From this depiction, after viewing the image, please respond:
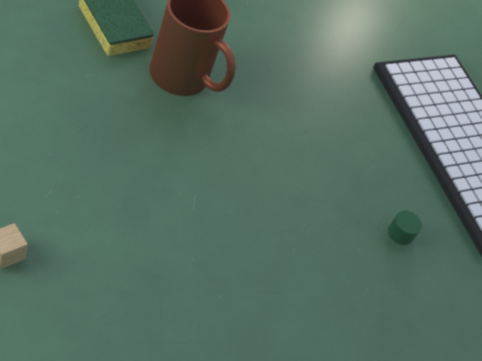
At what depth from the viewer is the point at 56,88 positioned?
108.2cm

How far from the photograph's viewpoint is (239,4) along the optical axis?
1.255m

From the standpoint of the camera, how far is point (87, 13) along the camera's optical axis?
1.150 meters

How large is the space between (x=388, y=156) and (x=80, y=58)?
391 millimetres

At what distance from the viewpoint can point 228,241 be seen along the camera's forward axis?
1016 mm

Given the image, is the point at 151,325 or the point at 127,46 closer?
the point at 151,325

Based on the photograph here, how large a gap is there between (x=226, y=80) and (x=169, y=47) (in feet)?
0.245

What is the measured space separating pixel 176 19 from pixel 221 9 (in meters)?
0.069

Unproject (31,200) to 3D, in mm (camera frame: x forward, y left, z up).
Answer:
(981, 218, -21)

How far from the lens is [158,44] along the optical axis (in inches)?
43.11

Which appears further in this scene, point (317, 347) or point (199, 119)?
point (199, 119)

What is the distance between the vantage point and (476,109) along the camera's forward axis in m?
1.229

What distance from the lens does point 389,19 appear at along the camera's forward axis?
131.9 centimetres

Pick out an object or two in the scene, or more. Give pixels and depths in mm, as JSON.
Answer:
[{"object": "cylinder", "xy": [404, 227], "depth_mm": 1063}]

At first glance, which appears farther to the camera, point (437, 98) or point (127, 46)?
point (437, 98)

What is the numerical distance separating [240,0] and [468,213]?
0.414 metres

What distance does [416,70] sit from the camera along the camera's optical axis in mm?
1242

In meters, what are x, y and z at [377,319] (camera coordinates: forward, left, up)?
(1.007, -0.146, -0.148)
